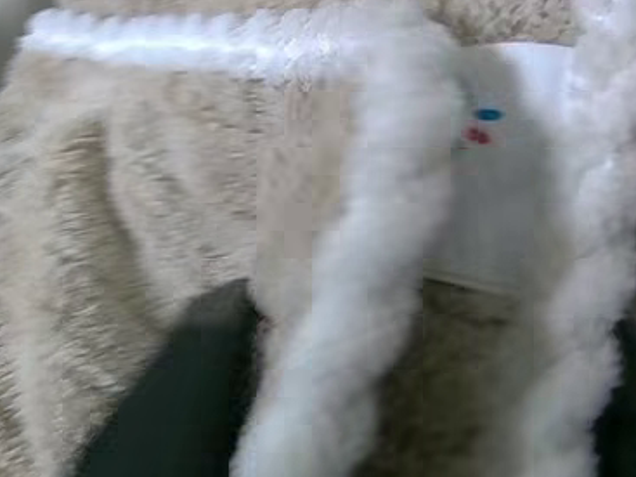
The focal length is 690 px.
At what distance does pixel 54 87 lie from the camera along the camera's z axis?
0.129 metres

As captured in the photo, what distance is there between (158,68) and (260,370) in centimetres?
6.2

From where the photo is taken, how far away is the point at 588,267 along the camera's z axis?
6.2cm

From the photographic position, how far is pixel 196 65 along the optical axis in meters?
0.106

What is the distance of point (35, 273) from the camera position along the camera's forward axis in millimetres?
100

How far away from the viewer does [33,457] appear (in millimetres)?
94

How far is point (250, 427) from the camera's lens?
0.203ft

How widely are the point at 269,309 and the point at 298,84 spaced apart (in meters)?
0.031

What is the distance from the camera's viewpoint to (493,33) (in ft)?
0.260

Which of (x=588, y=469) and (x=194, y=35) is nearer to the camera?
(x=588, y=469)

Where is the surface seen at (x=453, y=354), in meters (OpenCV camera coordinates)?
(0.013, 0.011, 0.066)

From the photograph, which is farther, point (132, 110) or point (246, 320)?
point (132, 110)

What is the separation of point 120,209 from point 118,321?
0.71 inches

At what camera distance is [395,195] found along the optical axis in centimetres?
6.2

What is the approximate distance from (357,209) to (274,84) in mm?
38

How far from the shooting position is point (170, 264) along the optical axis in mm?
99

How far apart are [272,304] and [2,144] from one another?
0.076 m

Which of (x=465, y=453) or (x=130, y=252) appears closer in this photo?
(x=465, y=453)

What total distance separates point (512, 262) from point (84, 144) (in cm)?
7.3

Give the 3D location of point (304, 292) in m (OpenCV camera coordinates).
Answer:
(-0.001, 0.005, 0.067)

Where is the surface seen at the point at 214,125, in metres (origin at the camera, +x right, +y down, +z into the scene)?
(-0.015, -0.016, 0.100)
